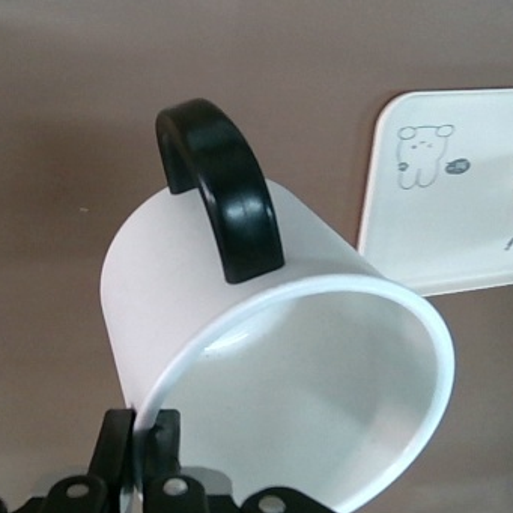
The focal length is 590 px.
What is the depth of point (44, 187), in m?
0.47
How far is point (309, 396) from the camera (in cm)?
21.2
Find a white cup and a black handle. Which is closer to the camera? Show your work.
White cup: pixel (306, 373), depth ≈ 21.8 cm
Black handle: pixel (206, 155), depth ≈ 14.4 cm
Comparison: 14.4 < 21.8
Answer: black handle
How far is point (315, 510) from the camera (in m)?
0.11
